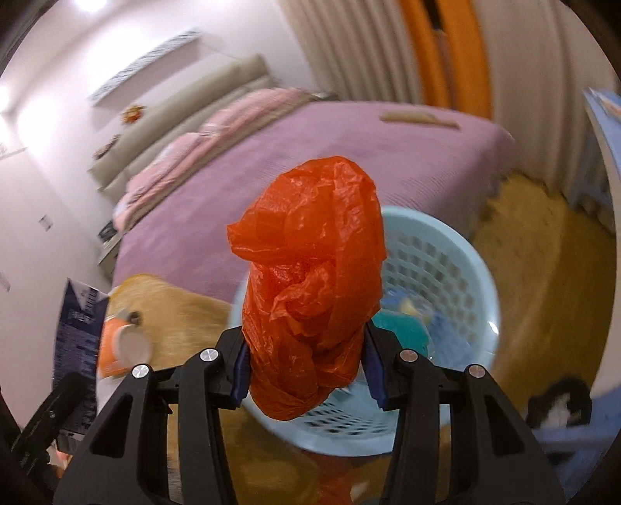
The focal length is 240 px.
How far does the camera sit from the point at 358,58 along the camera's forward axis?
1.48 m

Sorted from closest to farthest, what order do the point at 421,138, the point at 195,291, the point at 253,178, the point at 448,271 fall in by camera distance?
the point at 448,271, the point at 195,291, the point at 421,138, the point at 253,178

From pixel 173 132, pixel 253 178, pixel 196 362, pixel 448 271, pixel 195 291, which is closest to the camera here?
pixel 196 362

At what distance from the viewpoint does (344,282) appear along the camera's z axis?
0.07m

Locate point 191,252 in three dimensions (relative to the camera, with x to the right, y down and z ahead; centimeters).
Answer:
(-40.1, -0.1, 73.8)

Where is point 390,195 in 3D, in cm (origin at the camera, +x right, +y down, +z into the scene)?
(20.1, -14.3, 56.8)

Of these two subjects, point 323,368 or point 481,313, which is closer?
point 323,368

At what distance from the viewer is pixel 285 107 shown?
1.55 meters

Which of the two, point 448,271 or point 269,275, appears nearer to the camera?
point 269,275

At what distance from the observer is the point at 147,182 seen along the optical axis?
1307 millimetres

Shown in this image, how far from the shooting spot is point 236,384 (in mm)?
69

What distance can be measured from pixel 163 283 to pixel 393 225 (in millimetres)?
352

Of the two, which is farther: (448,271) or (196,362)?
(448,271)

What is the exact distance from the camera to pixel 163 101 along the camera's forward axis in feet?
5.07

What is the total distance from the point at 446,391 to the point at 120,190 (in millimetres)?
2359

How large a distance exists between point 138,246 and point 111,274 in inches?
48.57

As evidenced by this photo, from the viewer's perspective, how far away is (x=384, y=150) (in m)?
0.73

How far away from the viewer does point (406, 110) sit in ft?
3.02

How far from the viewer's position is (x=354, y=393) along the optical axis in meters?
0.29

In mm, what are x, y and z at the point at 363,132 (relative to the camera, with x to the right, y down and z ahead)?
(220, -495, 882)

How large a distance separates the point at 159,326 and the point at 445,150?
84.0 centimetres

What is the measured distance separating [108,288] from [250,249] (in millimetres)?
2462

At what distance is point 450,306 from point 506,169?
1.03 meters
